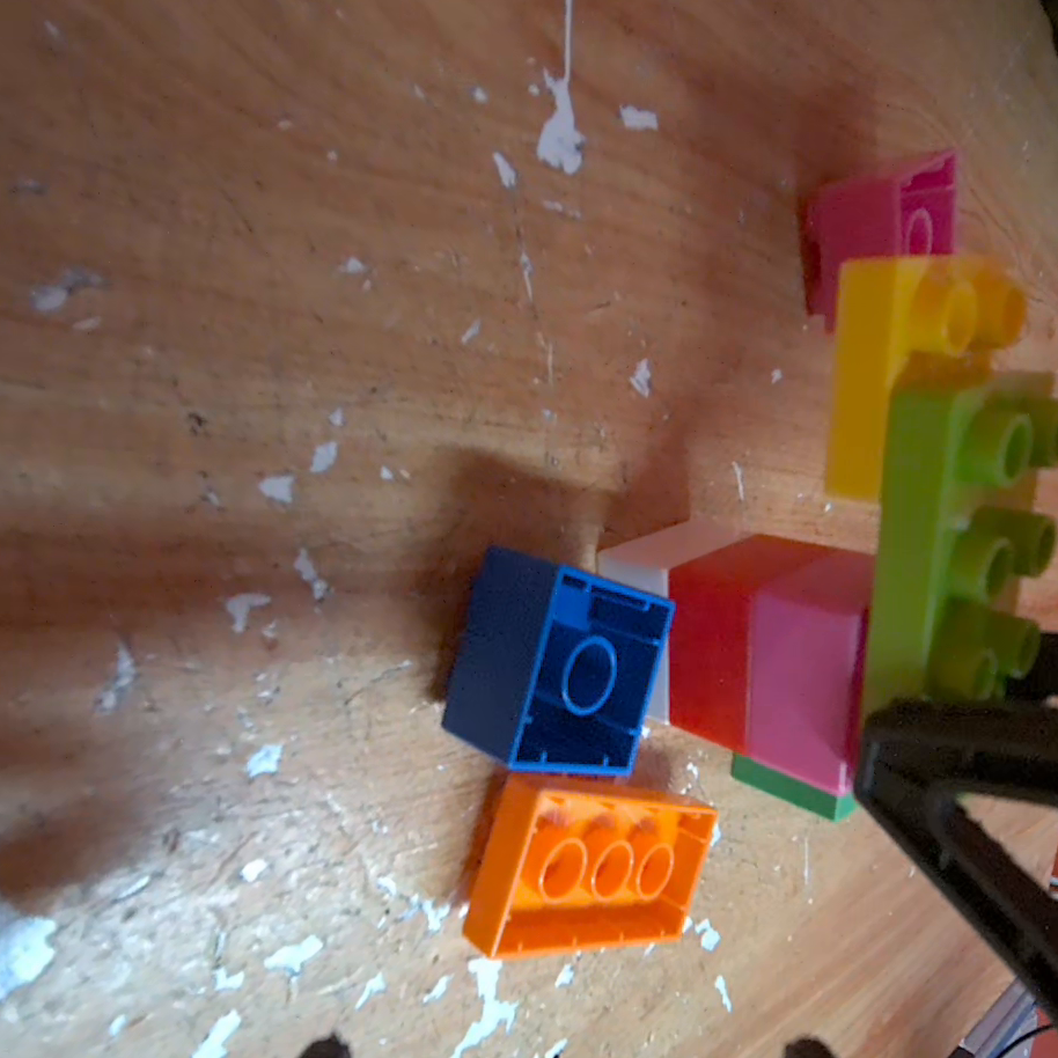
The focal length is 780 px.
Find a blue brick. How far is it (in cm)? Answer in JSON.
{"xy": [561, 647], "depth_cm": 13.0}
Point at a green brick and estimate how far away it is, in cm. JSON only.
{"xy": [978, 440], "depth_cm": 10.9}
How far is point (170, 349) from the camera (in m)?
0.10
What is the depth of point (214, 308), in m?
0.10
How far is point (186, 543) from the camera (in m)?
0.10
